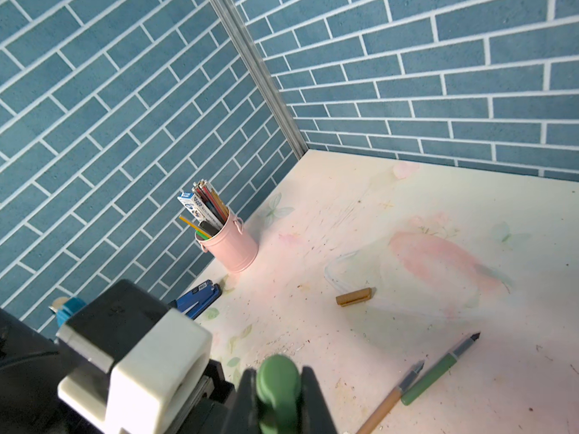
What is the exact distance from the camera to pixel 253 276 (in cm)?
62.2

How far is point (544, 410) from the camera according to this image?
0.308 meters

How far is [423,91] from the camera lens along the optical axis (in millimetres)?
498

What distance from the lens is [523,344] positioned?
0.349m

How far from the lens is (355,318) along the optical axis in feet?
1.497

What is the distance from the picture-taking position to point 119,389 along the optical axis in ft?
0.316

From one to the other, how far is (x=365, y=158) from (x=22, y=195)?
27.76 inches

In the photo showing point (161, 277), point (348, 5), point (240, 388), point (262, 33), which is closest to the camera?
point (240, 388)

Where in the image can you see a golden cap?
(353, 297)

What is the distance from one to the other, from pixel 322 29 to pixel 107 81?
16.86 inches

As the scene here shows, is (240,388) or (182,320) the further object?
(182,320)

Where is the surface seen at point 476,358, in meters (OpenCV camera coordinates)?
(0.223, 0.157, 0.360)

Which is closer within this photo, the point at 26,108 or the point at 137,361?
the point at 137,361

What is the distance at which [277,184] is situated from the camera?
86.5cm

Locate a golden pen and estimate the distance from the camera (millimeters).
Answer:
[388, 403], 362 millimeters

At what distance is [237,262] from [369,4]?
501mm

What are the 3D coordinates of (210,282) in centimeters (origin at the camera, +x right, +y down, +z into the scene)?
(-17.6, 13.6, 62.7)

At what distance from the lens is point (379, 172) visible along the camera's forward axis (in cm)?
64.2

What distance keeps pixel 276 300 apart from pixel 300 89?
0.467 meters
